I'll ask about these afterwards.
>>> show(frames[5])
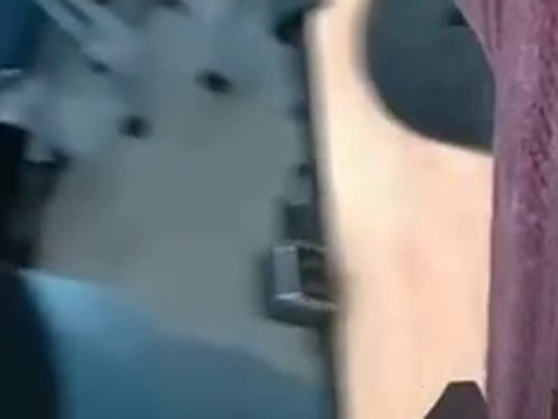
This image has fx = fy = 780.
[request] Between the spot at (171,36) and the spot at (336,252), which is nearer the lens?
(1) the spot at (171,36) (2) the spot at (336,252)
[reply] 2
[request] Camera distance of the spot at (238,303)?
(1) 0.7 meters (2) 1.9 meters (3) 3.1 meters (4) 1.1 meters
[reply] 2
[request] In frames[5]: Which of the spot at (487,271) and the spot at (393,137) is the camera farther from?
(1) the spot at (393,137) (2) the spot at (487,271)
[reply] 1
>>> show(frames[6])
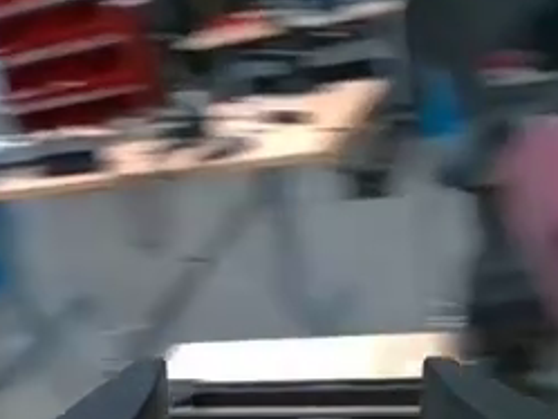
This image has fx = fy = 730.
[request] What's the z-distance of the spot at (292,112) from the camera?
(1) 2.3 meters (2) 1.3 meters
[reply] 1
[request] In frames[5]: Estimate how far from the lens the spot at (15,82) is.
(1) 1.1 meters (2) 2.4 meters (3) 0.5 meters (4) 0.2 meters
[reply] 2
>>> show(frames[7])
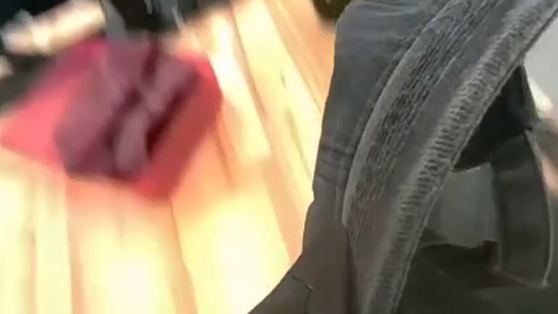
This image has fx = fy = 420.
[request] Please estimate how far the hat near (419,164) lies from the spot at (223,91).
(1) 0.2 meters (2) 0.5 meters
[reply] 2
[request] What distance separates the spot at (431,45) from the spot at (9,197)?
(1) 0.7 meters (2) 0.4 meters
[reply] 1
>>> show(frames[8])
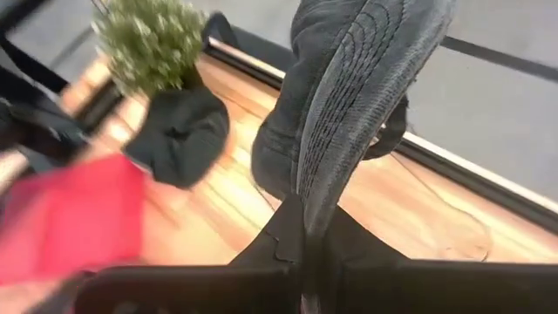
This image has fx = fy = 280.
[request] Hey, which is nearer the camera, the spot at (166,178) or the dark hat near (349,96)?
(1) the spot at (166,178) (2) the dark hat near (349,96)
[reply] 2
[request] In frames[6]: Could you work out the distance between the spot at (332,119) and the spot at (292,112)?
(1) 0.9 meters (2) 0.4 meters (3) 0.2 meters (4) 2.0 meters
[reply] 3
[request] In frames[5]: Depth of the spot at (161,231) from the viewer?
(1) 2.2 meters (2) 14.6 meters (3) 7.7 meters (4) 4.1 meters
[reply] 1
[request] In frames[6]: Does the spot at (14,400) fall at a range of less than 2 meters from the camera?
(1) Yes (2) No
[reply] 2
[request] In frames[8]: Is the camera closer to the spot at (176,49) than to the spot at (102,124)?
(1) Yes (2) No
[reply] 1
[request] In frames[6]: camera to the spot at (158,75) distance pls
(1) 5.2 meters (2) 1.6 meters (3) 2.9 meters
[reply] 1
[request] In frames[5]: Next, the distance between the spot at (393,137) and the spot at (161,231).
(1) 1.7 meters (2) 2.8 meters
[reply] 1
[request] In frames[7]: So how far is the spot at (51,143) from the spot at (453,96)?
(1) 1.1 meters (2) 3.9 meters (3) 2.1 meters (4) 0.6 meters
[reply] 4
